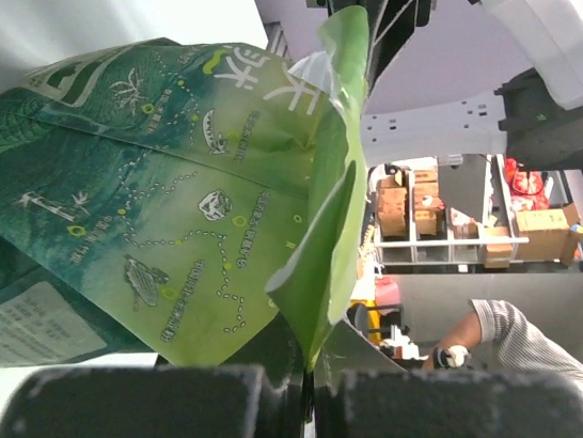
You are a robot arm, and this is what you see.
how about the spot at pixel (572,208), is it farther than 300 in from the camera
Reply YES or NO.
NO.
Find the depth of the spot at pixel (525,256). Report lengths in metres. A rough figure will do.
~4.01 m.
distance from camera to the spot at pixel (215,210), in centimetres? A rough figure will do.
~16 cm.
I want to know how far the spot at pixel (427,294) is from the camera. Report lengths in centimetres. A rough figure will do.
~414 cm.
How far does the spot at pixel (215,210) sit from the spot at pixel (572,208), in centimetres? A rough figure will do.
~454 cm.
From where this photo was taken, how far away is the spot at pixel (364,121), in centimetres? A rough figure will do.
~54 cm.
